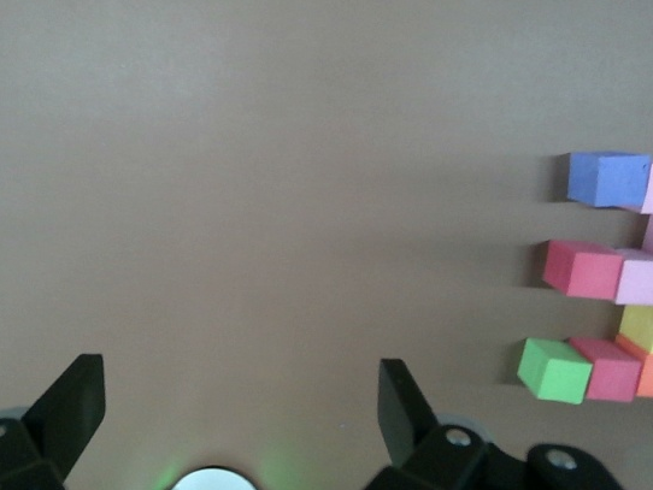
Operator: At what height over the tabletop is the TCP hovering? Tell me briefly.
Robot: The tips are 481 mm up.
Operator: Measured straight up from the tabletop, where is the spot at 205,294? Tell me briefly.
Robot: It's 0 mm up.
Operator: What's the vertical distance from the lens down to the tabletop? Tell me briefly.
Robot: The camera is at 628 mm.
